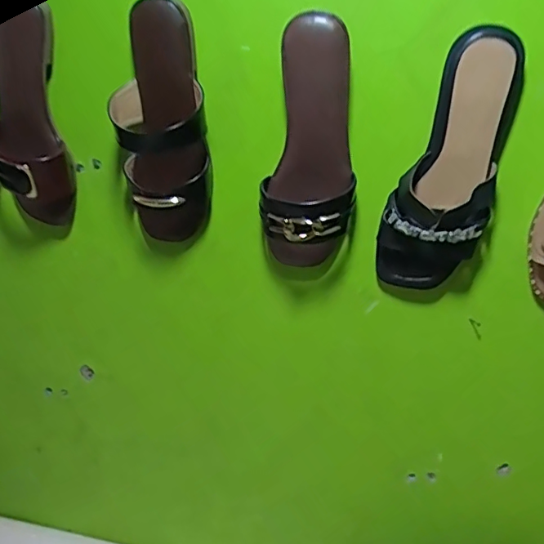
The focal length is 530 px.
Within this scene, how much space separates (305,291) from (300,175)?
0.145 m

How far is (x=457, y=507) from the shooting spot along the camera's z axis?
2.319 feet

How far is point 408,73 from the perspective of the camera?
0.480m

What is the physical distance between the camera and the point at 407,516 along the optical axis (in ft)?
2.402

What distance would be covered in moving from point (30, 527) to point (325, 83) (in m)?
0.832

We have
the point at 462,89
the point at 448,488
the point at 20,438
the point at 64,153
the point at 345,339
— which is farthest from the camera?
the point at 20,438

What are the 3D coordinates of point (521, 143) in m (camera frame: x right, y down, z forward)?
(0.235, -0.121, 0.496)

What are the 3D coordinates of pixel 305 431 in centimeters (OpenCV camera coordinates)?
(4.7, 22.2, 73.2)

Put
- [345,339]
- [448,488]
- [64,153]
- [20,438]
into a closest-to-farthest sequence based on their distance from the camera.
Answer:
1. [64,153]
2. [345,339]
3. [448,488]
4. [20,438]

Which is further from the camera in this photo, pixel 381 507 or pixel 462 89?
pixel 381 507

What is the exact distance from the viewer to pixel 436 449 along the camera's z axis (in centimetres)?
67.0

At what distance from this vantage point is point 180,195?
0.521m

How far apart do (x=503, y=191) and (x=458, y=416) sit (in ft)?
0.933

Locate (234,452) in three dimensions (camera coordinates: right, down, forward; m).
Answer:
(-0.054, 0.263, 0.770)

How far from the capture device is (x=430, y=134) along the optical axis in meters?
0.495

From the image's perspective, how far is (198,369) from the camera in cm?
72.4

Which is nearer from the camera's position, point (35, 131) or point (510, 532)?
point (35, 131)

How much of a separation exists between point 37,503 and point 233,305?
0.519 m

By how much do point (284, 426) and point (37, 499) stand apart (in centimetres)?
44.4

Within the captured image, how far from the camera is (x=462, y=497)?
69.7 centimetres

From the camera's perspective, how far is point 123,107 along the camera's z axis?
48.0 centimetres

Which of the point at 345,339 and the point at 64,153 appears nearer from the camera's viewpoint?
the point at 64,153

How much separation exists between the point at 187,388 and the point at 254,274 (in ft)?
0.769
